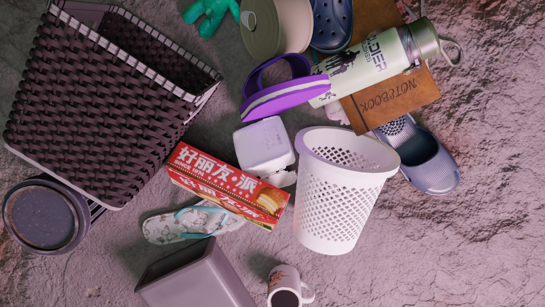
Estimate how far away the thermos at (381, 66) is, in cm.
67.2
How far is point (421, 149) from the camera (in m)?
0.739
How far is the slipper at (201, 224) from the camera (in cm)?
85.1
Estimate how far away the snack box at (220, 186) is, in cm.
77.2
